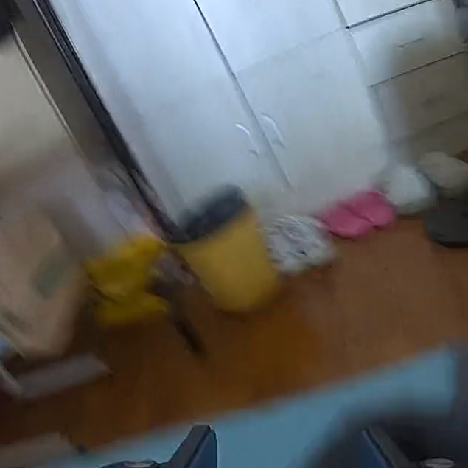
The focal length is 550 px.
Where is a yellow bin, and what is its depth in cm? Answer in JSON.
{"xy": [221, 245], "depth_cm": 126.2}
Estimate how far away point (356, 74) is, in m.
1.435
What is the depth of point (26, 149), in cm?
150.1
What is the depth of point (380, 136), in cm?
153.0
